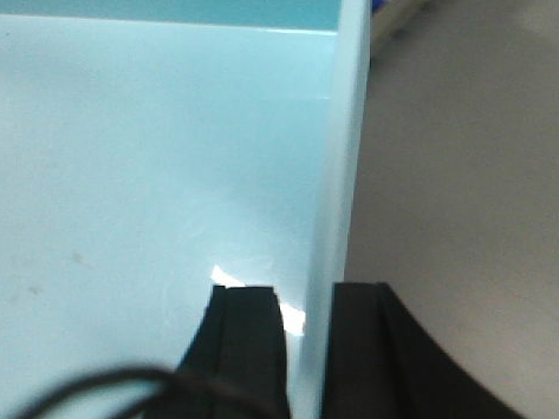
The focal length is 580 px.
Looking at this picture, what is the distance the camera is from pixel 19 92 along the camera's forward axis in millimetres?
220

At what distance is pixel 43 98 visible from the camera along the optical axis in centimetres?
21.9

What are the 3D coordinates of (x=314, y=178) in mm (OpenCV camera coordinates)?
(13, -11, 207)

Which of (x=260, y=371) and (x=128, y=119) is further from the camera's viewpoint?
(x=128, y=119)

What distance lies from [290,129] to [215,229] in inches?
1.79

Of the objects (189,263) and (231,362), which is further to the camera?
(189,263)

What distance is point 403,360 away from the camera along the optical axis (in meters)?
0.08

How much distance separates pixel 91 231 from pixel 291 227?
7.2 cm

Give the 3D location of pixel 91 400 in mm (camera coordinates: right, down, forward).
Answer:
(-69, 70, 225)

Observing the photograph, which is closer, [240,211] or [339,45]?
[339,45]

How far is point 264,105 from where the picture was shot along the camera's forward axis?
213 mm

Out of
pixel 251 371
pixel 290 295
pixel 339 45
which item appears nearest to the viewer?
pixel 251 371

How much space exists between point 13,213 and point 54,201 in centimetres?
1.6

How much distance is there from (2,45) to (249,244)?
0.12m

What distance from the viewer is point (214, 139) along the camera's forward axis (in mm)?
211

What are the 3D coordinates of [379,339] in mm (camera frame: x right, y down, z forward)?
(16, 21, 95)

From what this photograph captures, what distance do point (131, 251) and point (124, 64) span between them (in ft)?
0.23

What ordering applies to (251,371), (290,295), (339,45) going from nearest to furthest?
(251,371), (339,45), (290,295)

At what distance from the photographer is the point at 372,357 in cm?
9.1

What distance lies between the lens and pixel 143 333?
0.670ft

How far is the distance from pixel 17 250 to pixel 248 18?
0.12m

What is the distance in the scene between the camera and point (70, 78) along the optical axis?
22.0 cm

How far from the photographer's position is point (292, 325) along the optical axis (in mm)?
201
